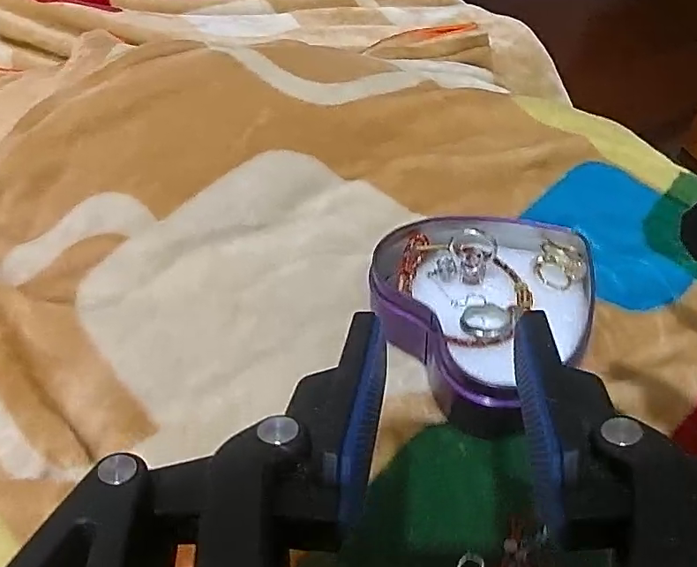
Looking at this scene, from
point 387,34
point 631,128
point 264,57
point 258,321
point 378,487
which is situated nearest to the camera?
point 378,487

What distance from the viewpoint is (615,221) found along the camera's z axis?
0.28 m

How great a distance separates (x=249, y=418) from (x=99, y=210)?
13.8 cm

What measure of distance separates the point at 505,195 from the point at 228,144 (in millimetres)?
157

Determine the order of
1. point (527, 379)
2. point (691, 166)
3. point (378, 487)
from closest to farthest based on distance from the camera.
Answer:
1. point (527, 379)
2. point (378, 487)
3. point (691, 166)

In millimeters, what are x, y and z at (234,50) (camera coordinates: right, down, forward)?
(-82, -153, 340)

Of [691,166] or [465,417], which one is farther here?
[691,166]

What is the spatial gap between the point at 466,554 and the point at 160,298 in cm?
17.4

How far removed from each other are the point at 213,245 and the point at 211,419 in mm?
92

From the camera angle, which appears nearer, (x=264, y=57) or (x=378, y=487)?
(x=378, y=487)

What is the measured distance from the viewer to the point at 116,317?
0.792 feet

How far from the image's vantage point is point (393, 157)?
12.15 inches

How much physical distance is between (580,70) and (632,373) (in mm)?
1425

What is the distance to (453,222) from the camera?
250 mm

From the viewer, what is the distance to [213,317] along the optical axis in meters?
0.25

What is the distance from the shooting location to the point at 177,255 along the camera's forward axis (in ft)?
0.87

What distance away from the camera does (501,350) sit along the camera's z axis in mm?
206

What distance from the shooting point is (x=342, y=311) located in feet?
0.82

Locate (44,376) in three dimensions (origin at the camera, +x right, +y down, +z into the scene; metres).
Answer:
(-0.141, 0.048, 0.220)

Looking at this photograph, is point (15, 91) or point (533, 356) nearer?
point (533, 356)

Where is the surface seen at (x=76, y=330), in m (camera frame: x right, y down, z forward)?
(-0.129, 0.026, 0.234)

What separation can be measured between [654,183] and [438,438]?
221mm

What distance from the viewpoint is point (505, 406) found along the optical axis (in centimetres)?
18.9
